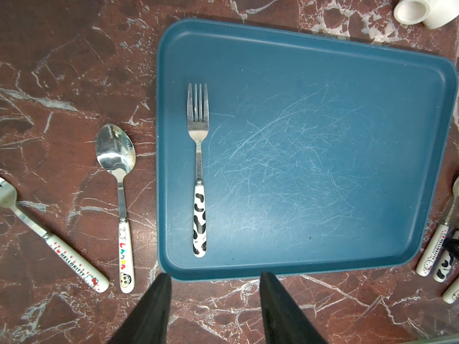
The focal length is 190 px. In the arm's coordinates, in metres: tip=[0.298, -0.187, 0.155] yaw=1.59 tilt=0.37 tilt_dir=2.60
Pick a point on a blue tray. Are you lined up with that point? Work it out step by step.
Blue tray: at (323, 146)
Spot straight below the gripper: (191, 198)
Error right in the picture ≈ 0.164 m
Error up in the picture ≈ 0.054 m
Picture right, in the arm's axes = (cos(yaw), sin(yaw)) = (cos(1.59), sin(1.59)) = (-0.019, 1.000)
Picture up, in the arm's axes = (-sin(yaw), cos(yaw)) = (-1.000, -0.019)
Move = error right × picture right + error up × picture up = 0.164 × (-0.019, 1.000) + 0.054 × (-1.000, -0.019) = (-0.057, 0.163) m
Target = tip + move = (0.298, -0.187) + (-0.057, 0.163) = (0.241, -0.024) m
Length of the move = √((-0.057)² + 0.163²) = 0.173 m
Lined up (within 0.02 m)? 0.173 ≥ 0.02, so no
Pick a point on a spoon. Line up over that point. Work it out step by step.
Spoon: at (115, 148)
Spot straight below the gripper: (191, 198)
Error right in the picture ≈ -0.075 m
Error up in the picture ≈ 0.055 m
Picture right, in the arm's axes = (cos(yaw), sin(yaw)) = (cos(1.59), sin(1.59)) = (-0.019, 1.000)
Picture up, in the arm's axes = (-sin(yaw), cos(yaw)) = (-1.000, -0.019)
Move = error right × picture right + error up × picture up = -0.075 × (-0.019, 1.000) + 0.055 × (-1.000, -0.019) = (-0.054, -0.076) m
Target = tip + move = (0.298, -0.187) + (-0.054, -0.076) = (0.244, -0.263) m
Length of the move = √((-0.054)² + (-0.076)²) = 0.093 m
Lined up before the move (within 0.02 m)? 0.093 ≥ 0.02, so no
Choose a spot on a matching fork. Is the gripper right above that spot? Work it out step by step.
Matching fork: at (197, 110)
Spot straight below the gripper: (191, 198)
Error right in the picture ≈ 0.007 m
Error up in the picture ≈ 0.092 m
Picture right, in the arm's axes = (cos(yaw), sin(yaw)) = (cos(1.59), sin(1.59)) = (-0.019, 1.000)
Picture up, in the arm's axes = (-sin(yaw), cos(yaw)) = (-1.000, -0.019)
Move = error right × picture right + error up × picture up = 0.007 × (-0.019, 1.000) + 0.092 × (-1.000, -0.019) = (-0.092, 0.005) m
Target = tip + move = (0.298, -0.187) + (-0.092, 0.005) = (0.206, -0.182) m
Length of the move = √((-0.092)² + 0.005²) = 0.092 m
Lined up (within 0.02 m)? 0.092 ≥ 0.02, so no
